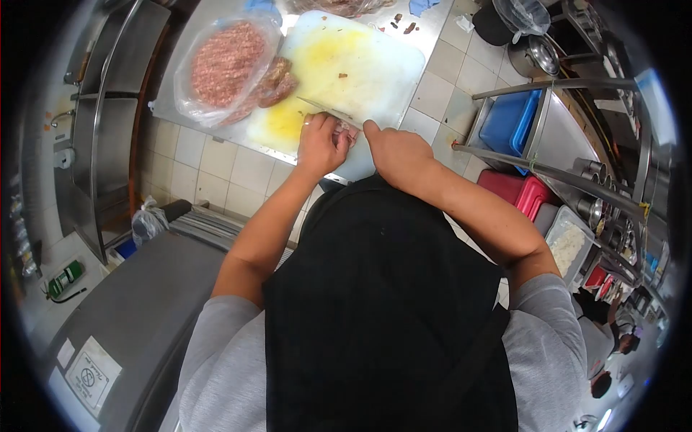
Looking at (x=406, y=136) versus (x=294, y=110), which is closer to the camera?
(x=406, y=136)

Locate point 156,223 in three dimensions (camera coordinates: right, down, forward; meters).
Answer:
(-1.180, 0.043, 1.004)

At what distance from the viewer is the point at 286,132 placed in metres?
0.496

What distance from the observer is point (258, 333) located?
0.589 ft

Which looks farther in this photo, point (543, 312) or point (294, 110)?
point (294, 110)

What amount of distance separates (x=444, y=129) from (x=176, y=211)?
6.156 ft

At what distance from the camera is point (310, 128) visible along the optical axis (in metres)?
0.435

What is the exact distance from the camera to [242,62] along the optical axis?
375 mm

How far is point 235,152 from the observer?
54.58 inches

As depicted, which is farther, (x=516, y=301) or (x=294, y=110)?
(x=294, y=110)

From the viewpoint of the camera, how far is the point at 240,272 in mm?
327

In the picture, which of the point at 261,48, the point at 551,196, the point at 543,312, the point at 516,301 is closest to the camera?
the point at 543,312

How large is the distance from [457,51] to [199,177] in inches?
81.01

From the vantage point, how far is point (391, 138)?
33.4 cm

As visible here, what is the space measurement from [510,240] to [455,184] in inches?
5.03

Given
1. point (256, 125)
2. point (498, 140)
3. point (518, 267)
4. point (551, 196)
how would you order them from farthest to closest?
point (498, 140), point (551, 196), point (256, 125), point (518, 267)

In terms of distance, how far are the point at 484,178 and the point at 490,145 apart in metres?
0.414

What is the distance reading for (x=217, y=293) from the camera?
0.978 feet

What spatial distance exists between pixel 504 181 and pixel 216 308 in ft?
5.652

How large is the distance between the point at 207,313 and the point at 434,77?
5.029 feet

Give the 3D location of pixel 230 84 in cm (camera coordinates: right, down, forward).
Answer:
(-27.1, -31.2, 40.3)

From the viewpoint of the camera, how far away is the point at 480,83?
1107 millimetres

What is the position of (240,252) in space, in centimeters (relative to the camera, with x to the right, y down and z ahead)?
(-17.8, 6.1, 34.3)
